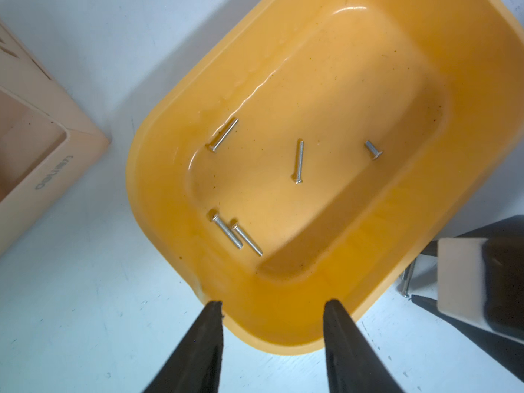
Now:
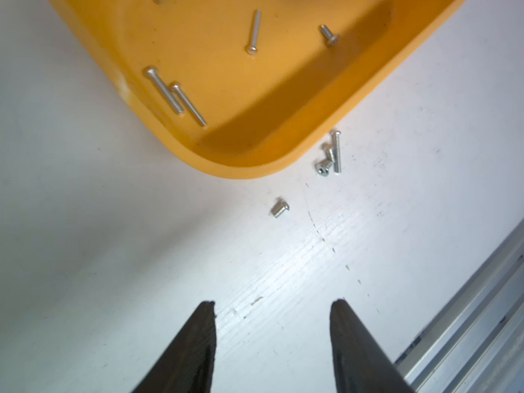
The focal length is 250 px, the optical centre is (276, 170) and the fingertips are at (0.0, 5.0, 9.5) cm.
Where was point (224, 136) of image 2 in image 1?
[279, 260]
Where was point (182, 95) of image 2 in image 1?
[240, 231]
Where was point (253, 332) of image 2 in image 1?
out of view
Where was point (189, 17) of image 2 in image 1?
[241, 158]
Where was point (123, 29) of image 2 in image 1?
[190, 182]
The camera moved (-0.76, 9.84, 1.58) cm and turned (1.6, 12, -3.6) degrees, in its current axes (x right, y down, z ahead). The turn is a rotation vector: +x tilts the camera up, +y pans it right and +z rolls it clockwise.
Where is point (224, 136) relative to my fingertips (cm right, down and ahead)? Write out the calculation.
Match in image 1: (279, 260)
Lens distortion: small
Without the rotation = (279, 260) rotated by (-1.6, -12, 3.6) degrees = (220, 268)
Shift in y = 268 - 136 = 132 px
Pixels from centre = 268 - 170 = 98 px
Depth = (focal length * move down - pixels from centre * move ahead) / shift = (250 * 9.84 - 98 * 1.58) / 132 = (2460 - 154.84) / 132 = 2305.16 / 132 = 17.5 cm
Right of the camera ≈ -3.6 cm
Down from the camera ≈ -2.2 cm
Offset = (right, down, depth) - fingertips = (-3.6, -2.2, 17.5) - (0.0, 5.0, 9.5) = (-3.6, -7.2, 8.0) cm
Is that point where the fingertips would close? no
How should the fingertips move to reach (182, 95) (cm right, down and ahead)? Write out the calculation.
Match in image 1: (240, 231)
Lens distortion: small
Without the rotation = (240, 231) rotated by (-1.6, -12, 3.6) degrees = (179, 238)
Shift in y = 238 - 95 = 143 px
Pixels from centre = 238 - 170 = 68 px
Depth = (focal length * move down - pixels from centre * move ahead) / shift = (250 * 9.84 - 68 * 1.58) / 143 = (2460 - 107.44) / 143 = 2352.56 / 143 = 16.5 cm
Right of the camera ≈ -6.2 cm
Down from the camera ≈ -4.6 cm
Offset = (right, down, depth) - fingertips = (-6.2, -4.6, 16.5) - (0.0, 5.0, 9.5) = (-6.2, -9.6, 7.0) cm
Is that point where the fingertips would close? no
